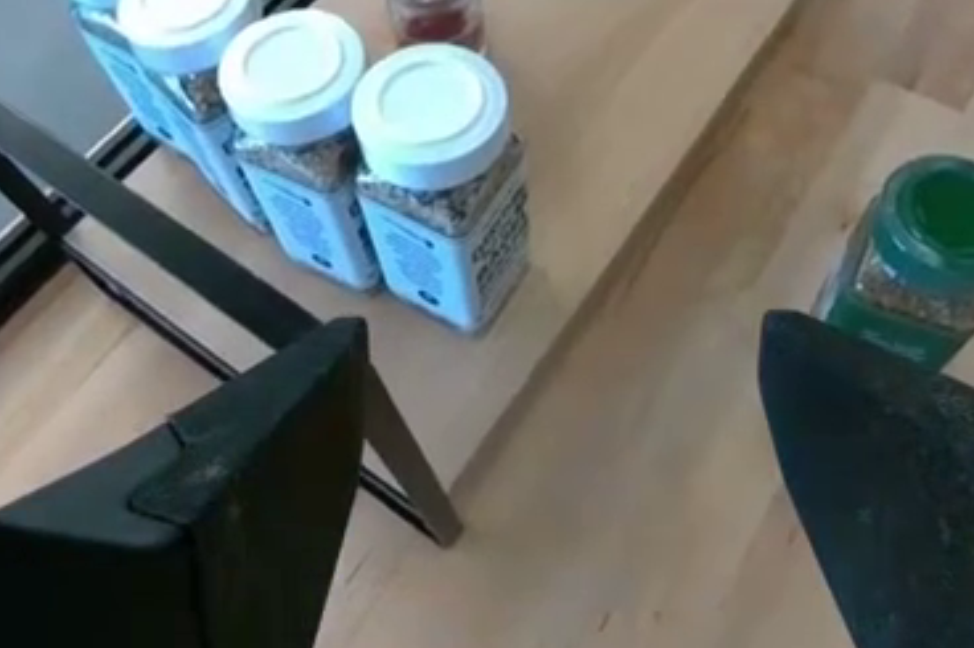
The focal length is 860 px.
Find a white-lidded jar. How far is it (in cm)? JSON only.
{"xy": [445, 189], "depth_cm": 24.1}
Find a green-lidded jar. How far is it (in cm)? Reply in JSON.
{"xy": [943, 234], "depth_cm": 25.6}
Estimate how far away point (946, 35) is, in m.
0.436
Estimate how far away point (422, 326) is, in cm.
32.1
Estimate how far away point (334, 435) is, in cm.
8.9
